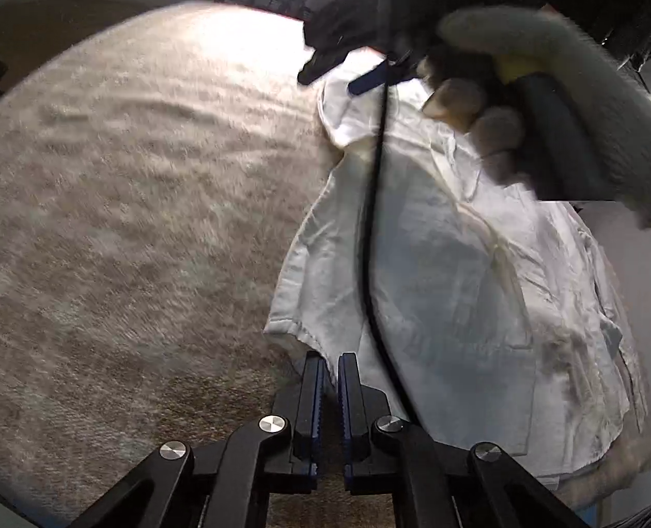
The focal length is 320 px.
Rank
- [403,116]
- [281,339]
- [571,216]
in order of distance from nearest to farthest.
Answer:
[281,339] < [403,116] < [571,216]

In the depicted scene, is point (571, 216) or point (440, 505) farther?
point (571, 216)

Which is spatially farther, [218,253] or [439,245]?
[439,245]

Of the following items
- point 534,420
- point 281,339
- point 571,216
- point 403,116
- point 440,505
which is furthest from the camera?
point 571,216

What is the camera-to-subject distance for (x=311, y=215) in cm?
15.8

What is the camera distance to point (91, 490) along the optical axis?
64 millimetres

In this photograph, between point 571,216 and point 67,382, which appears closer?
point 67,382

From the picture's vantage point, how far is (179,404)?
9.6 centimetres

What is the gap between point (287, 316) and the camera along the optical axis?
0.414 feet

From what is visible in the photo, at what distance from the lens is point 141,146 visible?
14.4cm

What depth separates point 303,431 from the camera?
73mm

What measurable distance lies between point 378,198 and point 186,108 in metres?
0.14

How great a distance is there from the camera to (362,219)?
168 mm

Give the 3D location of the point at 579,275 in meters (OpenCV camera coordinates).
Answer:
(0.277, 0.008, 0.269)

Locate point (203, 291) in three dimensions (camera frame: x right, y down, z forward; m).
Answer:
(-0.048, 0.011, 0.120)

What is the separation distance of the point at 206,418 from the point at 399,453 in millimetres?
68

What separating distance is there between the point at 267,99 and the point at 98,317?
184 mm

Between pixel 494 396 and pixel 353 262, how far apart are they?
11.1cm

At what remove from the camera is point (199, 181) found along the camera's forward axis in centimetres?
14.5

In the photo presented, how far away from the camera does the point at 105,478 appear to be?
69mm

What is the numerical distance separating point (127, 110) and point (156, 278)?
125 mm

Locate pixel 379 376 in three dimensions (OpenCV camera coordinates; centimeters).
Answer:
(2.3, 4.8, 13.1)
